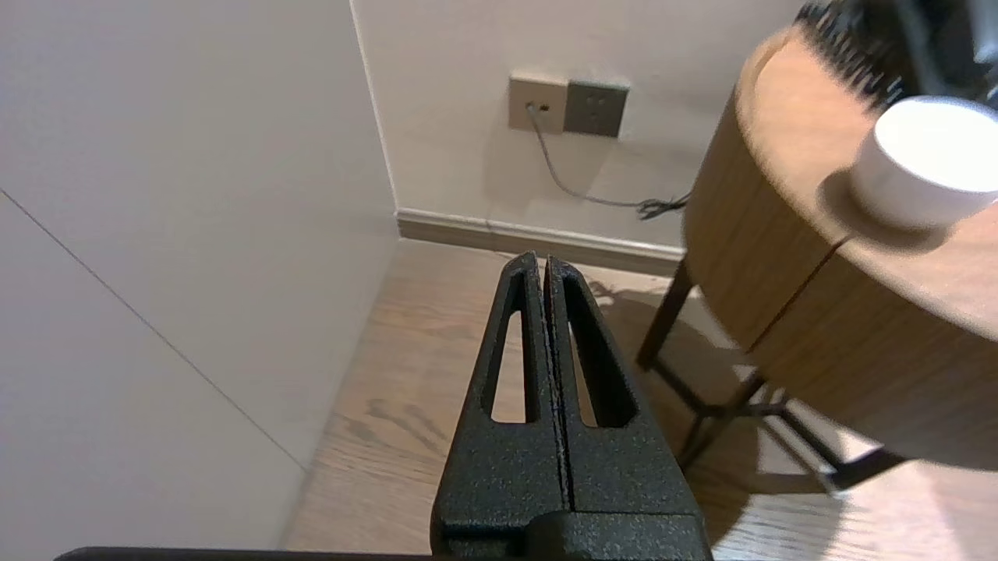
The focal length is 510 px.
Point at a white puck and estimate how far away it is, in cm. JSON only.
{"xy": [923, 159], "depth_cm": 29.5}
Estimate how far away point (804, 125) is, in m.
0.398
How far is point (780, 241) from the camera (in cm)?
36.0
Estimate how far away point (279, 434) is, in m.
0.689
